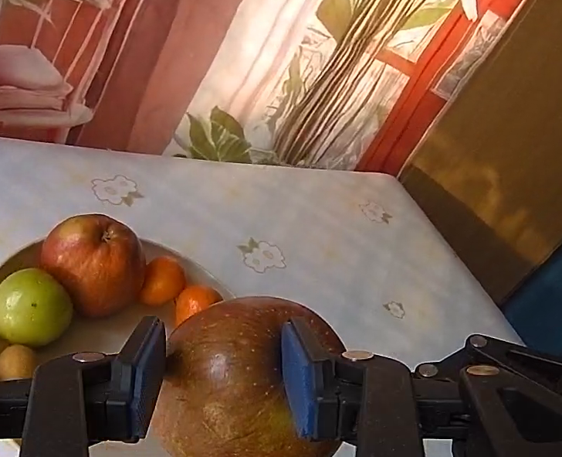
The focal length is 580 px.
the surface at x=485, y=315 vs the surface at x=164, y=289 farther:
surface at x=485, y=315
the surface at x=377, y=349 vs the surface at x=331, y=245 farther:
surface at x=331, y=245
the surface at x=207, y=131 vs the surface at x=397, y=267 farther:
surface at x=207, y=131
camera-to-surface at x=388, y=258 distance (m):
0.602
